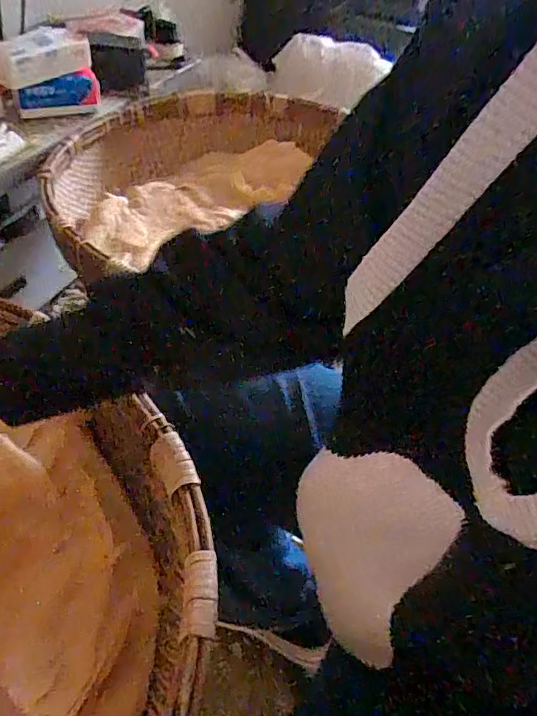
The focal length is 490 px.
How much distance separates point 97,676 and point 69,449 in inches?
8.28

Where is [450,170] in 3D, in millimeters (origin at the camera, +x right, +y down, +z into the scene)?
(69, -75, 241)

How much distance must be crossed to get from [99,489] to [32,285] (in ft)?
2.13

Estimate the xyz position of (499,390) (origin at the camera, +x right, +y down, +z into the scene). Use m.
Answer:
(0.090, 0.018, 0.231)

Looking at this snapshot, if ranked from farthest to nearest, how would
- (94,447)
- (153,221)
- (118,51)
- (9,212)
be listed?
(118,51), (153,221), (9,212), (94,447)

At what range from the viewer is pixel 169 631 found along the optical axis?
38.4 cm

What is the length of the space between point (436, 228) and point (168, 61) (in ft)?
3.64

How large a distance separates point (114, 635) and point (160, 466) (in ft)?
0.51

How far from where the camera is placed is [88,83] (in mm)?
913

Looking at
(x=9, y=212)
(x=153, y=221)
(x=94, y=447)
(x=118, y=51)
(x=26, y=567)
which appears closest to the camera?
(x=26, y=567)

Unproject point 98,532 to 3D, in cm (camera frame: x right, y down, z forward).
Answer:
(-17.2, 17.2, 43.3)

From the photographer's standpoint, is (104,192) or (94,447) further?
(104,192)

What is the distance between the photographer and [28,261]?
35.64 inches

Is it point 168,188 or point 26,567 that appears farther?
point 168,188

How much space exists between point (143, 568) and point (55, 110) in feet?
2.75

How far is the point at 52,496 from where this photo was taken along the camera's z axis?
442 mm

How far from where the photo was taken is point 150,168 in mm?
990

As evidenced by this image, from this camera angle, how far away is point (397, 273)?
268 millimetres

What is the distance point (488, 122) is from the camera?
0.754 ft

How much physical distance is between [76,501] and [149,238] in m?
0.56

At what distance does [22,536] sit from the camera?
41.6 cm

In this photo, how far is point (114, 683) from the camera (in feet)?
1.15

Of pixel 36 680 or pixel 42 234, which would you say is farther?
pixel 42 234
